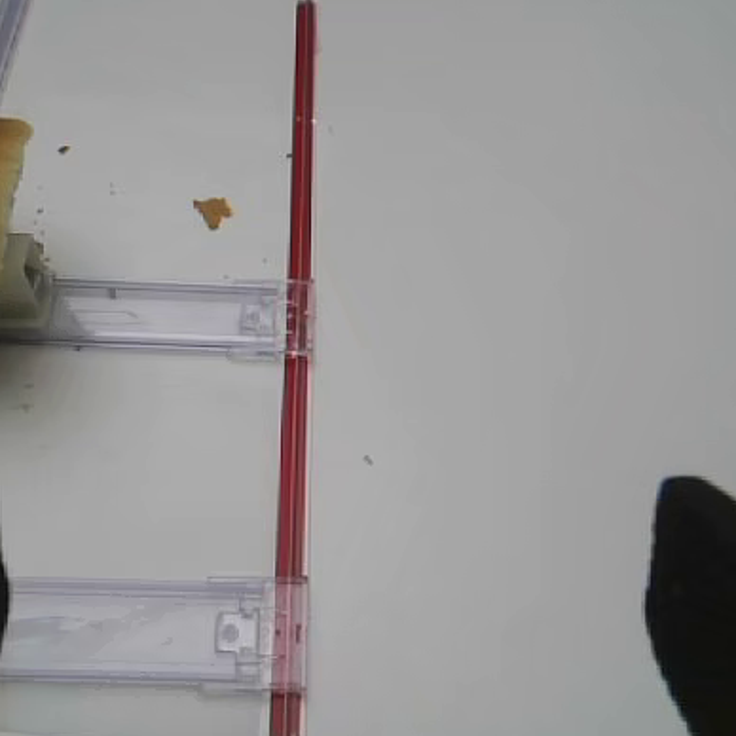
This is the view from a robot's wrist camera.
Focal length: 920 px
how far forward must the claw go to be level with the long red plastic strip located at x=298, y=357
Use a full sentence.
Along where the gripper points, the separation between its tips and the long red plastic strip located at x=298, y=357 is 0.261 m.
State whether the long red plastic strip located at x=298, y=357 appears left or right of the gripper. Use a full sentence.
To line up with the long red plastic strip located at x=298, y=357, the gripper must shift left.
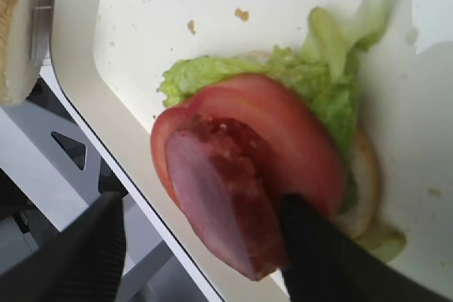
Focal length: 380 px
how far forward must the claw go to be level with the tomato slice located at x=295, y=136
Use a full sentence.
Along where the gripper points, the separation between its tips and the tomato slice located at x=295, y=136 is 0.006 m.
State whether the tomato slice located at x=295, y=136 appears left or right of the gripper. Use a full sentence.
To line up with the tomato slice located at x=295, y=136, the gripper must shift right.
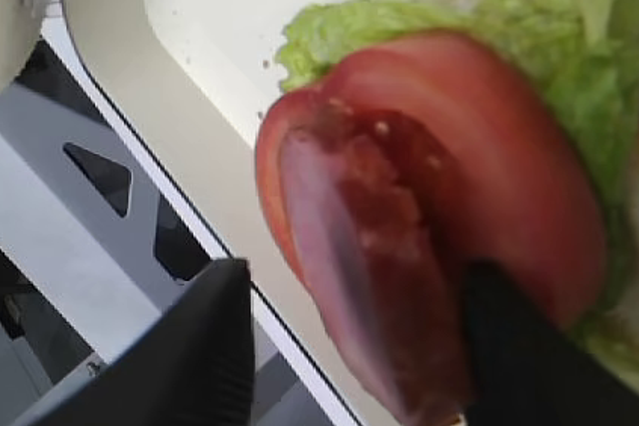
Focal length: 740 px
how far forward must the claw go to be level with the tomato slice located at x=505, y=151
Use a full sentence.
Along where the gripper points, the separation between its tips and the tomato slice located at x=505, y=151 is 0.007 m.
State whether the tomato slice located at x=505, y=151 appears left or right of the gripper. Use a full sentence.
To line up with the tomato slice located at x=505, y=151, the gripper must shift right.
